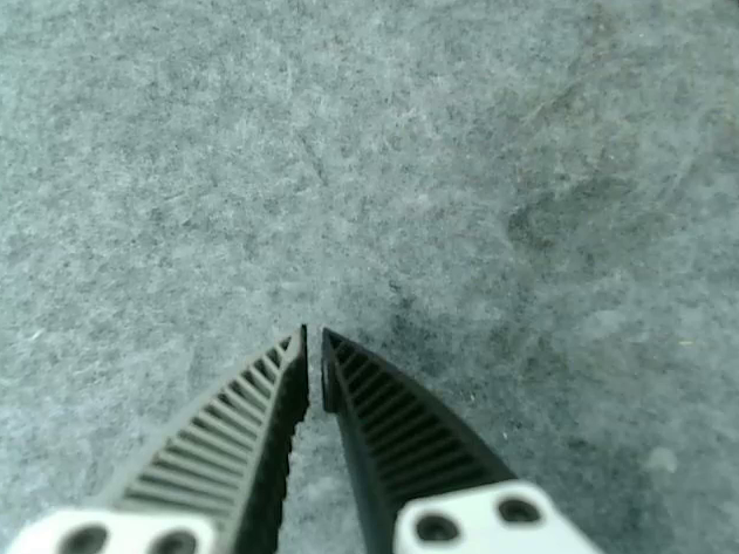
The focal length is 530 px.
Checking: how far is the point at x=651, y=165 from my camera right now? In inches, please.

6.8 inches from the camera.

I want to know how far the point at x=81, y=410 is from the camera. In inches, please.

Close to 6.9 inches.

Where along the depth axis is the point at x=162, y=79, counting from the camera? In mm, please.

Approximately 195 millimetres.

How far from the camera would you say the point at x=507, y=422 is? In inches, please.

About 6.5 inches.

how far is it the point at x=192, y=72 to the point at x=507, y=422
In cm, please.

Around 16.4 centimetres, point to point.

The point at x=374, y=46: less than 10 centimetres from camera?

No.

